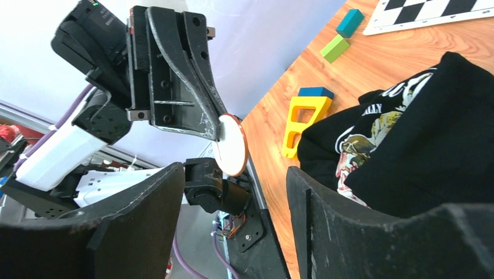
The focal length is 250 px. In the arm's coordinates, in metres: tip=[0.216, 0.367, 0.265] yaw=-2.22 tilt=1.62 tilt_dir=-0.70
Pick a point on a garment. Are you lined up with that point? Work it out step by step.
Garment: at (398, 152)
Where the gripper would land if it went straight down: (411, 259)
Gap right in the picture ≈ 0.057 m (as if seen from straight overhead; perspective puts the point's pixel left of the landing spot)
Gap up in the picture ≈ 0.059 m
Picture right, in the arm's axes = (cos(yaw), sin(yaw)) = (cos(-2.22), sin(-2.22)) = (-0.605, -0.797)
Picture up, in the arm's axes = (-sin(yaw), cos(yaw)) = (0.797, -0.605)
Move = gap right · picture right + gap up · picture up = 0.057 · (-0.605, -0.797) + 0.059 · (0.797, -0.605) = (0.013, -0.081) m
New position = tip + move = (0.216, 0.367) + (0.013, -0.081) = (0.229, 0.286) m
Length of the move = √(0.013² + (-0.081)²) = 0.082 m
Lined up (within 0.02 m)? 0.082 ≥ 0.02, so no
